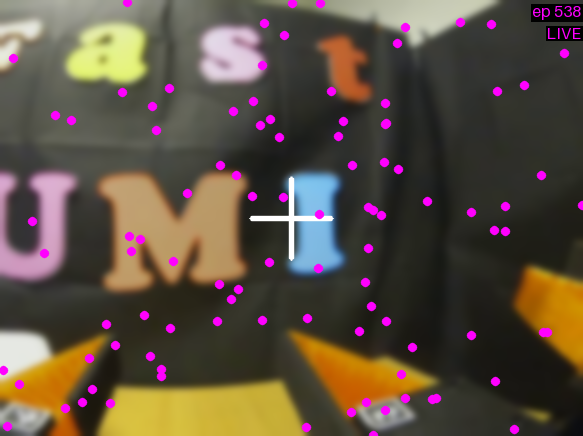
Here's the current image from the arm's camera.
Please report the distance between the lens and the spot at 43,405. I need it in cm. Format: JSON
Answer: {"answer_cm": 7.2}
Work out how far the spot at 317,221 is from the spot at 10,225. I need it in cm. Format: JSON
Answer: {"answer_cm": 74.6}
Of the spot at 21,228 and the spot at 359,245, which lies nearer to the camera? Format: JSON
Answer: {"answer": "spot at 21,228"}
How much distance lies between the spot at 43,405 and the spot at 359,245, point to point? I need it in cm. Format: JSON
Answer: {"answer_cm": 79.4}
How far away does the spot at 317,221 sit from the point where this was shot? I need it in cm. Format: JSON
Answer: {"answer_cm": 79.1}
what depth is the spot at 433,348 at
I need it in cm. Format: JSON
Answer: {"answer_cm": 70.7}
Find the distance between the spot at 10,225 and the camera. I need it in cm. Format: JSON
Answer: {"answer_cm": 53.3}
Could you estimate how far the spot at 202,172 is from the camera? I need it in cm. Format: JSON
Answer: {"answer_cm": 69.4}
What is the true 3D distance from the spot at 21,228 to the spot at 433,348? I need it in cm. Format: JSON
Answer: {"answer_cm": 105.2}
